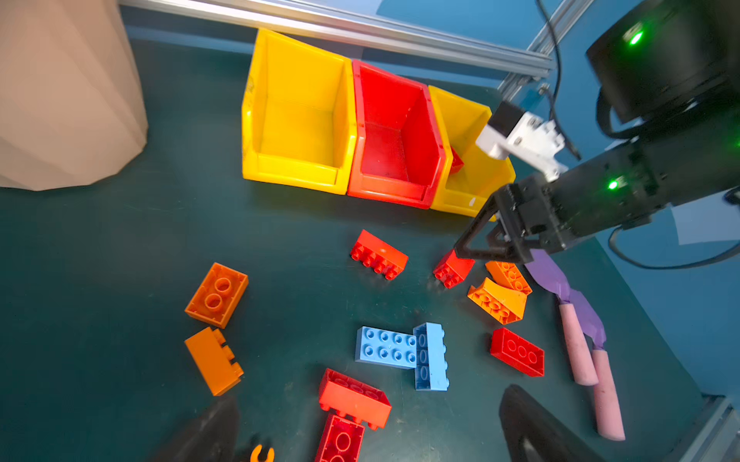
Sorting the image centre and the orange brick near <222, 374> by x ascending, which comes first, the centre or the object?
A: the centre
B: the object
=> B
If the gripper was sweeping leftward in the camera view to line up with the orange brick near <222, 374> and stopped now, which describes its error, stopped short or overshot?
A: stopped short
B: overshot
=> A
